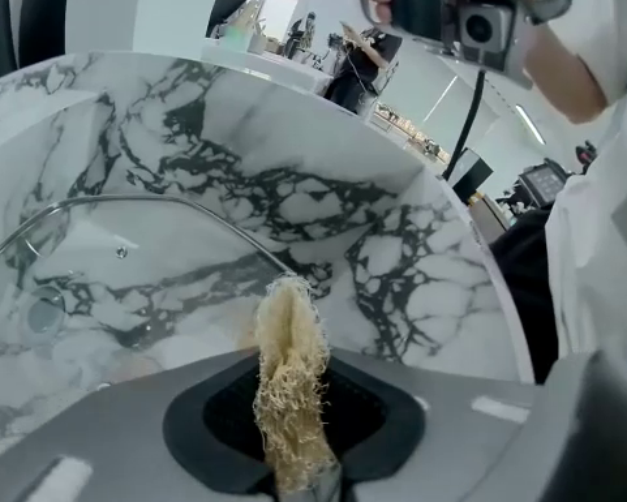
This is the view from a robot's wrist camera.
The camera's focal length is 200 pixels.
Checking: how far is the spot at pixel (x=338, y=210) from my camera right now?
[a] 14.0cm
[b] 20.0cm
[c] 9.9cm
[d] 6.9cm

b

From this vantage point, how far off is the spot at pixel (x=185, y=271)?
[a] 4.7cm
[b] 11.2cm
[c] 7.2cm
[d] 17.2cm

d

The spot at pixel (x=185, y=271) from the spot at pixel (x=124, y=244), distance?
[a] 12.9cm
[b] 7.9cm

b

